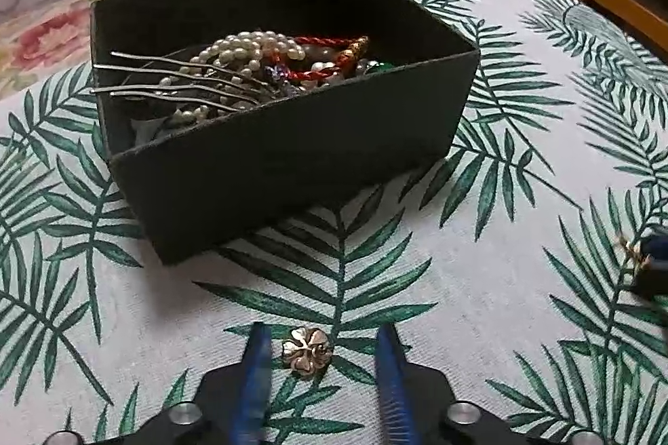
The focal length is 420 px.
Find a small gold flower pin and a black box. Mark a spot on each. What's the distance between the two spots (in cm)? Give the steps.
Small gold flower pin: at (303, 347), depth ~ 12.7 cm
Black box: at (298, 177), depth ~ 13.9 cm
Offset in the image plane ~ 5.4 cm
Depth offset = 13.9 - 12.7 = 1.2 cm
Total distance = sqrt(offset in the image plane**2 + depth offset**2) = sqrt(5.4**2 + 1.2**2) = 5.5 cm
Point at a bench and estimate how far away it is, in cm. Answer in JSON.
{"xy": [563, 149], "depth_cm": 18.7}
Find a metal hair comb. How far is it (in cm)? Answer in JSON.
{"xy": [218, 79], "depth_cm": 16.8}
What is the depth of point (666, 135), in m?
0.21
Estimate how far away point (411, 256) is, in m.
0.15
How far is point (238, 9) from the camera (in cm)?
19.5
